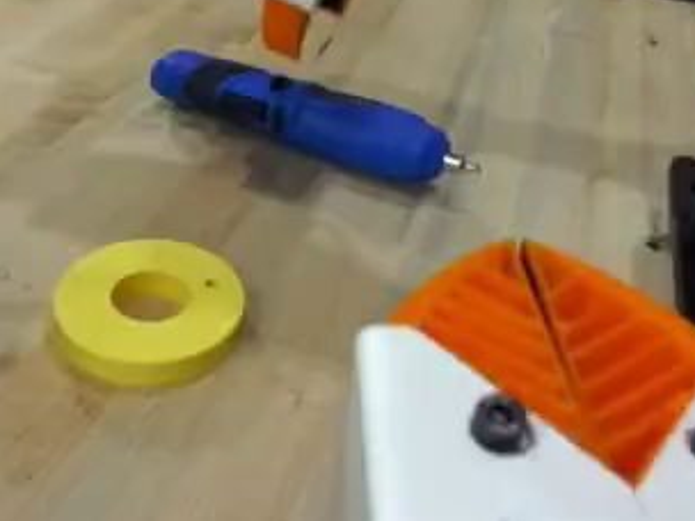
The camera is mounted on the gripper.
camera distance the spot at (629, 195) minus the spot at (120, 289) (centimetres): 15.9
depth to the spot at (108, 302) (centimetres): 38.2
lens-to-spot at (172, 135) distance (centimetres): 53.8
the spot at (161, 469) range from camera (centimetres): 33.4
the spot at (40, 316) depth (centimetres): 39.1
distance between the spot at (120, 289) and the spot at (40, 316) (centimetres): 3.9
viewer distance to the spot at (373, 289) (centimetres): 44.2
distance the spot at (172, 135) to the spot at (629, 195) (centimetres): 30.3
